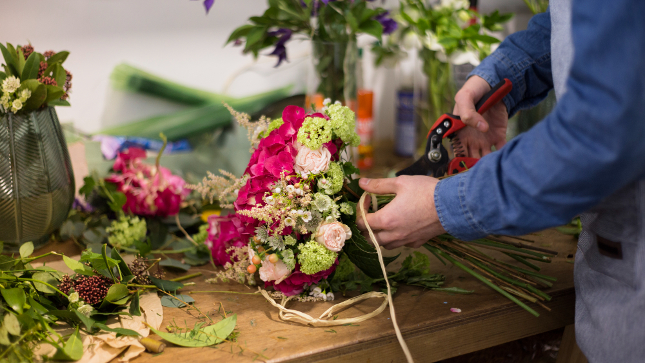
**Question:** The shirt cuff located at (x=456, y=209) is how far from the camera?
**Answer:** The shirt cuff located at (x=456, y=209) appears at a camera distance of 67 centimetres.

